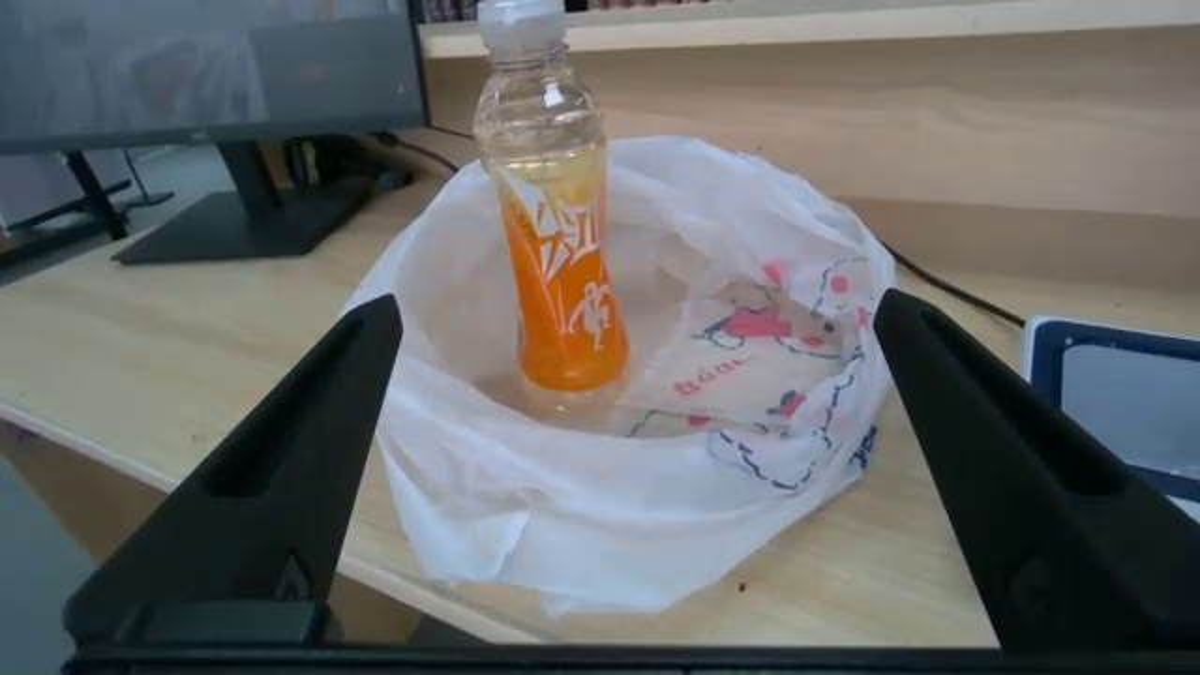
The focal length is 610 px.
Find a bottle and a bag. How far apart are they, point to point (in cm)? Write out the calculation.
Bottle: at (539, 122), depth ~ 28.2 cm
Bag: at (606, 509), depth ~ 27.2 cm
Offset in the image plane ~ 17.8 cm
Depth offset = 28.2 - 27.2 = 1.0 cm
Distance = sqrt(offset in the image plane**2 + depth offset**2) = sqrt(17.8**2 + 1.0**2) = 17.8 cm
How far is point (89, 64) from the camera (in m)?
0.614
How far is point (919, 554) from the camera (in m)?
0.268
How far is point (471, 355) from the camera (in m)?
0.393
